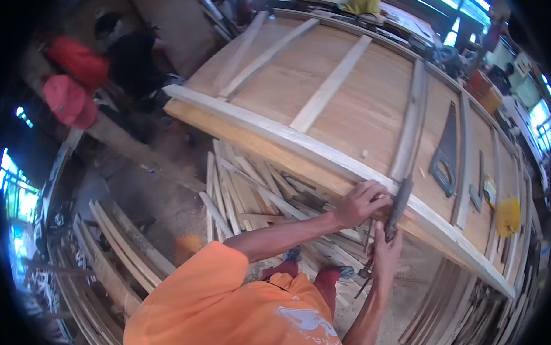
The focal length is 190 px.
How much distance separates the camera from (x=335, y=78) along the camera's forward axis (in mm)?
550

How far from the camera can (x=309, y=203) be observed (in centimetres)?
140.3

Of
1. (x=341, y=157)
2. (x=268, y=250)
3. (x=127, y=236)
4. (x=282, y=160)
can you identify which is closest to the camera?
(x=268, y=250)

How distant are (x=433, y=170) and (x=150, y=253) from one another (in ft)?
5.695

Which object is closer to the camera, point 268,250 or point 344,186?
point 268,250

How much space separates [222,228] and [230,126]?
3.565 ft

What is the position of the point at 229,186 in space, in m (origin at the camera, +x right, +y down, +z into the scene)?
(-0.358, 0.110, 1.436)

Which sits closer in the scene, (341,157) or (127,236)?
(341,157)

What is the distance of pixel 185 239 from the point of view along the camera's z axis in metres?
1.530

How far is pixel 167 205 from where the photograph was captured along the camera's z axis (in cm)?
169.8

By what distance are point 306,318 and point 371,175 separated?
368 millimetres

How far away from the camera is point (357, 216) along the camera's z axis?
0.388 metres

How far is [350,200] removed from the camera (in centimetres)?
41.1

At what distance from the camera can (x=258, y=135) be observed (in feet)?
1.741

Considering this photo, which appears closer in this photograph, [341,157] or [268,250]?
[268,250]

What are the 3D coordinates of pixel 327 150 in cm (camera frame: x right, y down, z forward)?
(13.0, -5.6, 45.7)

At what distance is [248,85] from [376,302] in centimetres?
76.8

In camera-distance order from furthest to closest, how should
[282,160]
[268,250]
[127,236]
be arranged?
1. [127,236]
2. [282,160]
3. [268,250]

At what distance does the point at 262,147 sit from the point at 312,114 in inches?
6.73

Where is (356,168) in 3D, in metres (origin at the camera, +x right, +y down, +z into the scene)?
(0.199, -0.011, 0.429)

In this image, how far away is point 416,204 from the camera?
38.0 centimetres

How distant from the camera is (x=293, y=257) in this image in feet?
4.486

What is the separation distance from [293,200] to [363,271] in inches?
44.51
